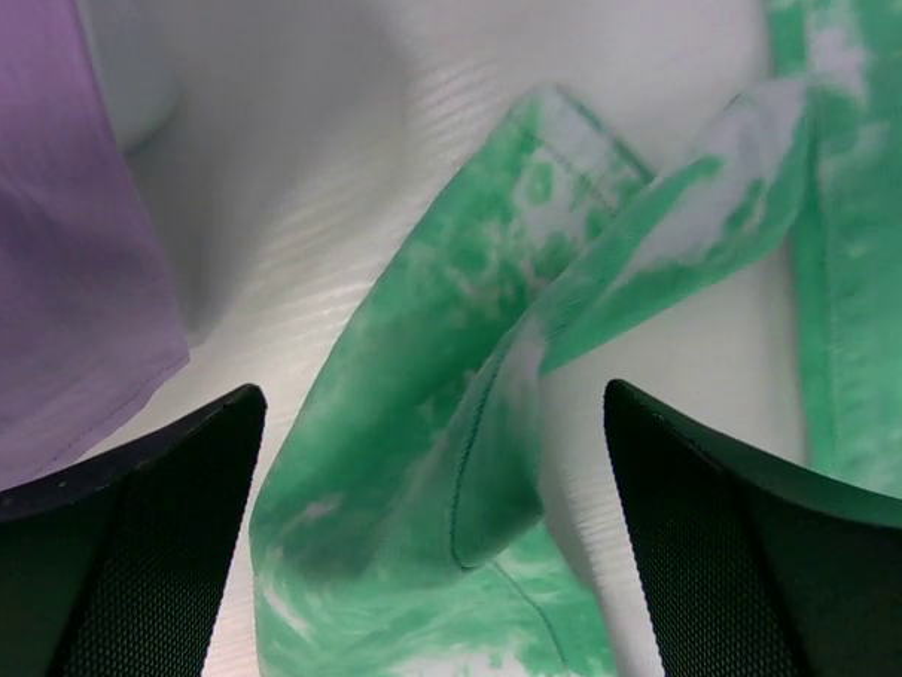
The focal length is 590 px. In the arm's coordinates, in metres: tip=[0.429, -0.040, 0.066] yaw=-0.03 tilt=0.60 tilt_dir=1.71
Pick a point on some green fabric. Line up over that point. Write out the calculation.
Green fabric: at (549, 207)
Going straight down, the gripper lands at: (445, 337)
Gap right in the image ~ 0.033 m
Gap up in the image ~ 0.043 m
Image right, in the arm's axes = (cos(yaw), sin(yaw)) = (cos(-0.03), sin(-0.03)) = (1.000, -0.030)
Image up, in the arm's axes = (-sin(yaw), cos(yaw)) = (0.030, 1.000)
Move = gap right * image right + gap up * image up = 0.033 * (1.000, -0.030) + 0.043 * (0.030, 1.000) = (0.034, 0.042) m
Goal = tip + move = (0.429, -0.040) + (0.034, 0.042) = (0.463, 0.002) m
Distance to move = sqrt(0.034**2 + 0.042**2) = 0.054 m
Lined up already (within 0.02 m)? 0.054 >= 0.02, so no
